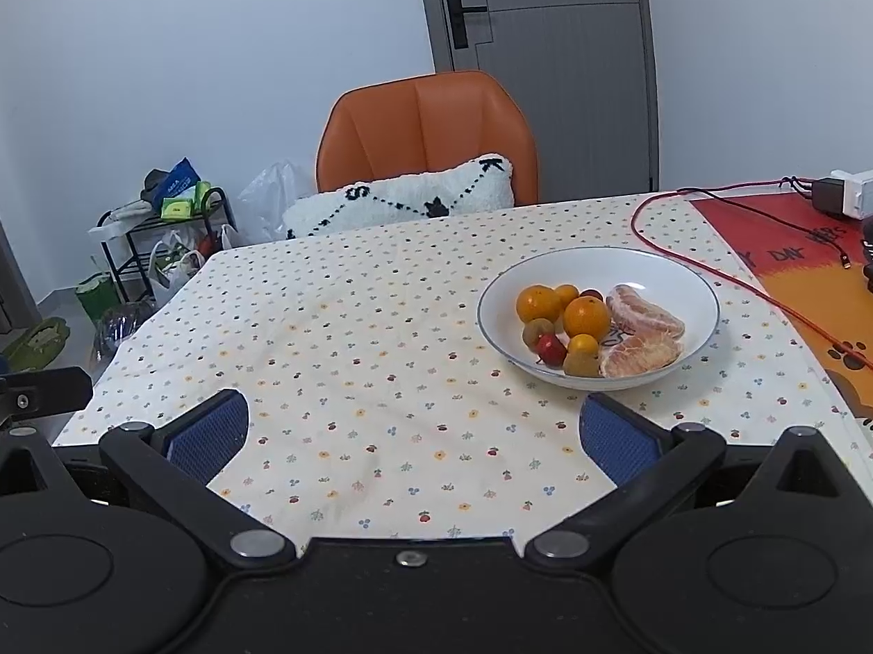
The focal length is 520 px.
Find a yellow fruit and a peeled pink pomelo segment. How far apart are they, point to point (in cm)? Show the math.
Yellow fruit: at (587, 315), depth ≈ 40.8 cm
Peeled pink pomelo segment: at (637, 315), depth ≈ 40.9 cm
Offset in the image plane ≈ 4.7 cm
Depth offset = 40.9 − 40.8 = 0.1 cm
Straight-line distance = √(offset in the image plane² + depth offset²) = √(4.7² + 0.1²) = 4.7 cm
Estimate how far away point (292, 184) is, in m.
1.964
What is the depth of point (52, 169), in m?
2.216
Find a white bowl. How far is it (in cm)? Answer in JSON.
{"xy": [668, 284], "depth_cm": 44.3}
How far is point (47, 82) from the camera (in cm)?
200.6
